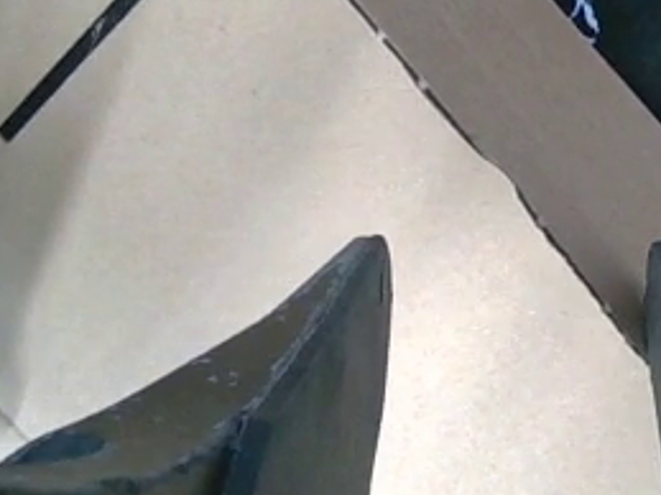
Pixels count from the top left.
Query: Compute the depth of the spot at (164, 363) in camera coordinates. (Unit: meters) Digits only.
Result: 0.257
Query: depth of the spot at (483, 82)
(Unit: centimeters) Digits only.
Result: 16.8
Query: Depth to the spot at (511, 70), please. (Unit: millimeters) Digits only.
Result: 176
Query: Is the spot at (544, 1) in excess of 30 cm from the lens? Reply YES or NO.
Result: NO
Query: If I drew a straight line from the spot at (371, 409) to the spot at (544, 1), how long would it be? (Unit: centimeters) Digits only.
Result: 10.1
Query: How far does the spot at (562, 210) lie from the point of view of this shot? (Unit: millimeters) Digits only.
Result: 161
